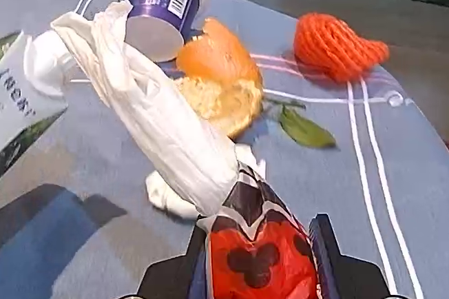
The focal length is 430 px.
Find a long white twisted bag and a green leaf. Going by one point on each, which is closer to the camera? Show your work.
Long white twisted bag: pixel (153, 107), depth ≈ 11.4 cm
Green leaf: pixel (305, 127), depth ≈ 32.8 cm
Depths: 11.4 < 32.8
Closer to the camera: long white twisted bag
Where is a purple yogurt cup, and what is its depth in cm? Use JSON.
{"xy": [160, 3], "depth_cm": 35.0}
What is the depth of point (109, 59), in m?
0.11
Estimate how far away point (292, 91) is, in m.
0.36
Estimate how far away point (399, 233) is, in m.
0.24
